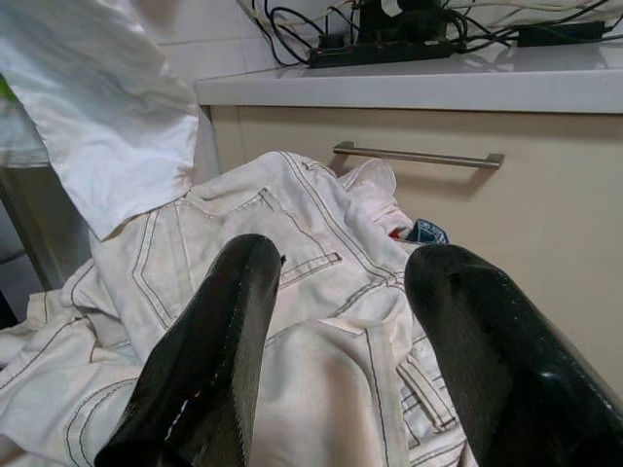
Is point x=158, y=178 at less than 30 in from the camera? Yes
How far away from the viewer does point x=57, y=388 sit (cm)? 19.0 cm
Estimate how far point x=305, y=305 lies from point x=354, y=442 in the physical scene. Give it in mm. 94 mm
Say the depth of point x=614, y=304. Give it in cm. 39.2 cm
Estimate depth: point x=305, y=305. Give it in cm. 24.9 cm
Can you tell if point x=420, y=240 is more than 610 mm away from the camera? No
